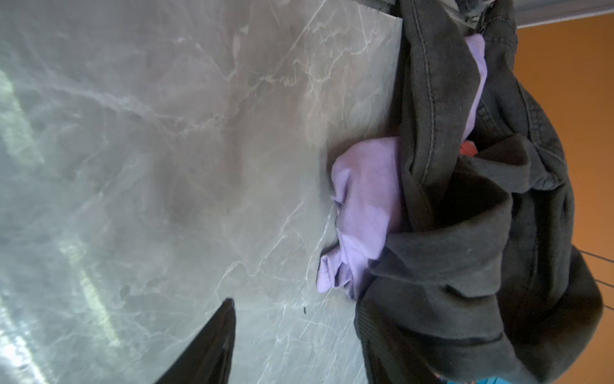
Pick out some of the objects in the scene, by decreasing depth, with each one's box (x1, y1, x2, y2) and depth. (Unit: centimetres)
1. light purple cloth: [317, 34, 486, 300], 15.3 cm
2. black denim garment: [361, 0, 602, 384], 12.5 cm

